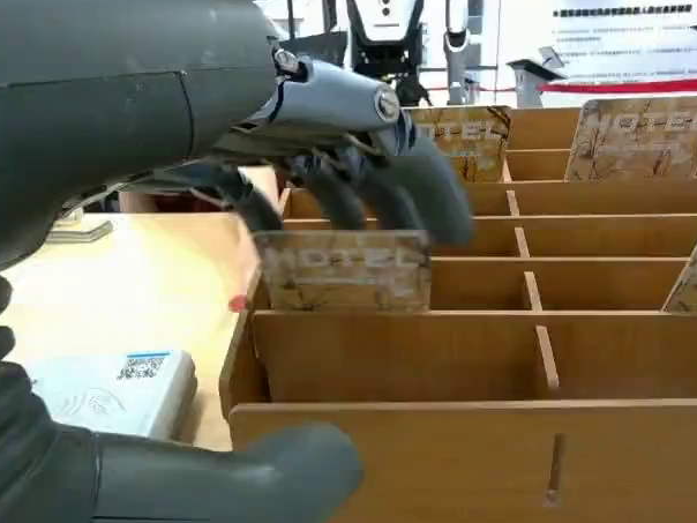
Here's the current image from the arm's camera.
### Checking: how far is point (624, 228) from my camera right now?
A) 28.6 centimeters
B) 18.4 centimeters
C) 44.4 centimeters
B

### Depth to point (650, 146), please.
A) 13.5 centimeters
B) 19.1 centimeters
B

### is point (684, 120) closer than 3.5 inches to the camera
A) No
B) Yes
A

